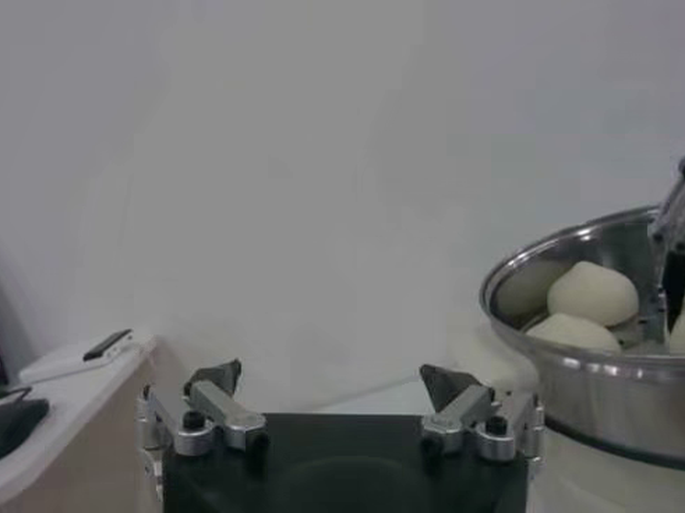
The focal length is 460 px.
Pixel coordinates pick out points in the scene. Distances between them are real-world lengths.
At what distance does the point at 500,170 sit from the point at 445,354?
0.280 meters

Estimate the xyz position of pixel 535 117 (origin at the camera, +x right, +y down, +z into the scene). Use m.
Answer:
(0.260, -0.188, 0.644)

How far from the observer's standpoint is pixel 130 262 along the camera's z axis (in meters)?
0.691

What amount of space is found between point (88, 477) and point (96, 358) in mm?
297

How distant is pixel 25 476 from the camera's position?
40.3 cm

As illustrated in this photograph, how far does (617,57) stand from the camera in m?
0.627

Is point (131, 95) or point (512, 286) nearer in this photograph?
point (512, 286)

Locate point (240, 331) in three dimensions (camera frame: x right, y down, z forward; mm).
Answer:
(-160, 116, 706)

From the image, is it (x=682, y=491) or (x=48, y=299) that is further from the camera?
(x=48, y=299)

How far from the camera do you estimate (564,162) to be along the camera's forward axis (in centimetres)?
65.6

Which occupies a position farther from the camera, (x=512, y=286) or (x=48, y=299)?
(x=48, y=299)

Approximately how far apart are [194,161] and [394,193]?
0.293m

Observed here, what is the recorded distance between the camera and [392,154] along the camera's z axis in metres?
0.655

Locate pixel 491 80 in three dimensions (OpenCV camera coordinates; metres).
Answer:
(0.199, -0.237, 0.635)

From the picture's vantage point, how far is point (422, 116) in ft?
2.116

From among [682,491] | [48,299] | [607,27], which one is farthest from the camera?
[48,299]

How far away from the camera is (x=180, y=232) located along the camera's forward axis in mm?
681

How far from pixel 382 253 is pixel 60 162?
501 mm

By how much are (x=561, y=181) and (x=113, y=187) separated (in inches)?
25.50

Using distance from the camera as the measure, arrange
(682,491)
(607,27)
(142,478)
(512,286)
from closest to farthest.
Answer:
(682,491) → (512,286) → (607,27) → (142,478)

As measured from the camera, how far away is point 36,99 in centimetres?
64.8

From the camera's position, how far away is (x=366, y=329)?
0.701 metres

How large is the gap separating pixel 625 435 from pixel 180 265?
590mm
